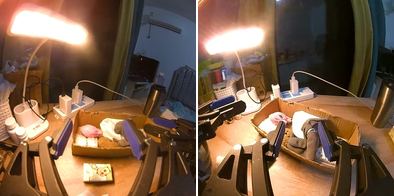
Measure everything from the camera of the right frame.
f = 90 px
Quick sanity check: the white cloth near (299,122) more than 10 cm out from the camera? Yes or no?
Yes.

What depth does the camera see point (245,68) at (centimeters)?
34.9 cm.

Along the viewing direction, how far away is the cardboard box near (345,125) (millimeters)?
206 mm.

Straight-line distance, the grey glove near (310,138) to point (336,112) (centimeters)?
19.4 cm.

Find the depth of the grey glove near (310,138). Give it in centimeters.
17.9 cm.

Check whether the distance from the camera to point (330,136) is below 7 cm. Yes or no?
No.

